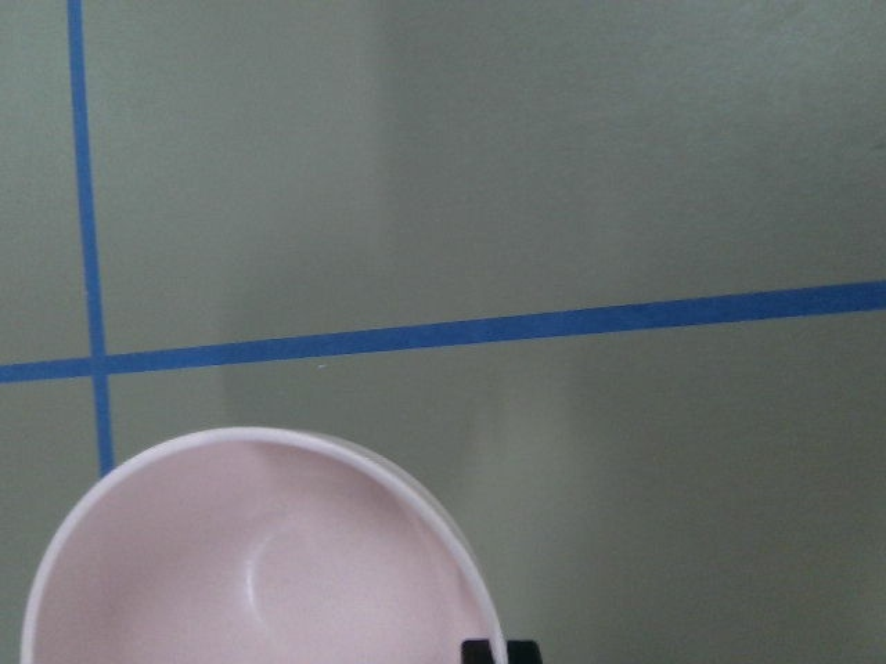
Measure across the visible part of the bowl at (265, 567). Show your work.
True span: about 11.0 cm
Opposite edges: (49, 546), (464, 546)
Span in pixels = 464 - 49 = 415 px
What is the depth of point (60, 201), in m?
0.34
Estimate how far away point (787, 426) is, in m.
0.23
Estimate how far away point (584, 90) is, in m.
0.26
